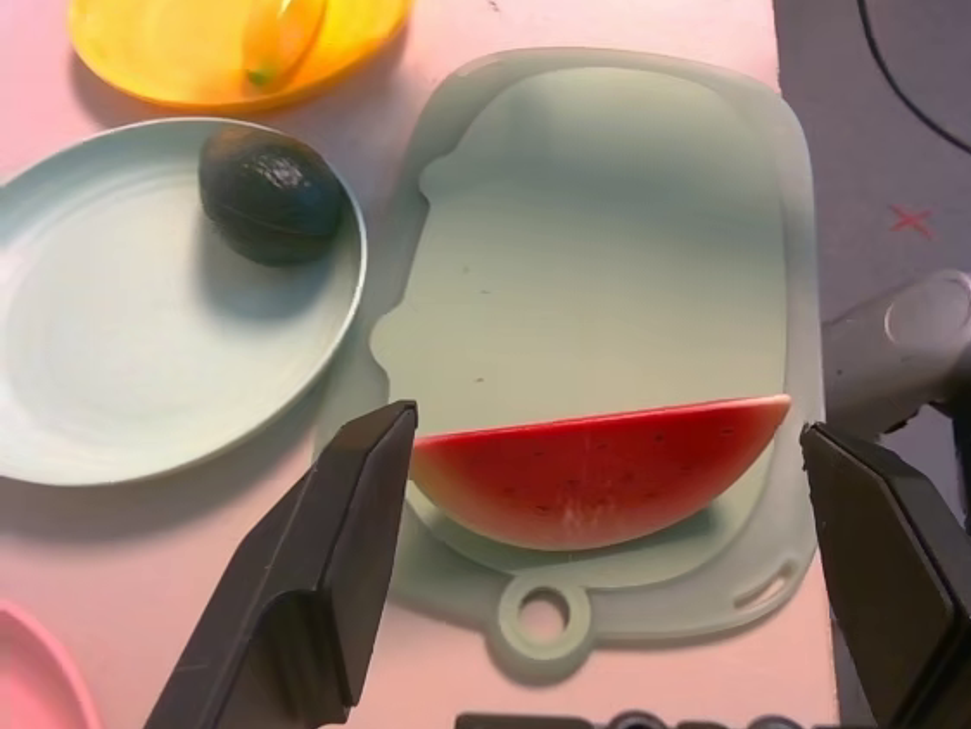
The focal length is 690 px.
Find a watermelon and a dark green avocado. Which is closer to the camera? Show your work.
Watermelon: pixel (605, 479), depth ≈ 22.1 cm
Dark green avocado: pixel (270, 194), depth ≈ 29.8 cm
Comparison: 22.1 < 29.8
Answer: watermelon
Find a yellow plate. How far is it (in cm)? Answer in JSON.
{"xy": [163, 42], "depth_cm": 40.4}
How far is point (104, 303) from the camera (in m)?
0.326
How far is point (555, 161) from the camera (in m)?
0.364
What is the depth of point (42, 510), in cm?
28.4
